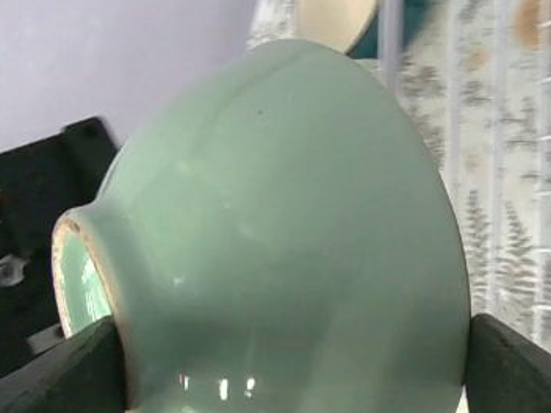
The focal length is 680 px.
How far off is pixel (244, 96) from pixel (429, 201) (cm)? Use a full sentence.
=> The segment joining pixel (429, 201) and pixel (244, 96) has a length of 4.4 cm.
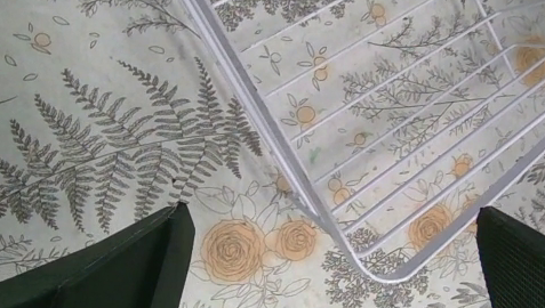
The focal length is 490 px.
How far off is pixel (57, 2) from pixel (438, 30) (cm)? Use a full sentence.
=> The segment joining pixel (438, 30) and pixel (57, 2) has a length of 25.3 cm.
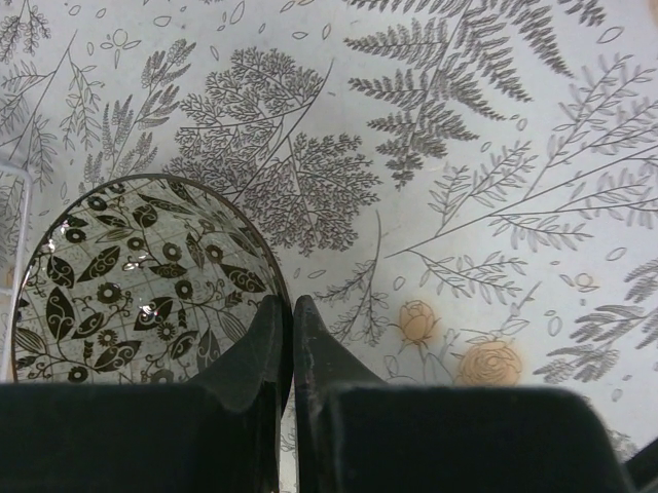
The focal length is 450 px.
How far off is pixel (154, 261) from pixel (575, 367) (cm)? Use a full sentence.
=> The segment joining pixel (575, 367) and pixel (154, 261) has a length of 19.1 cm.
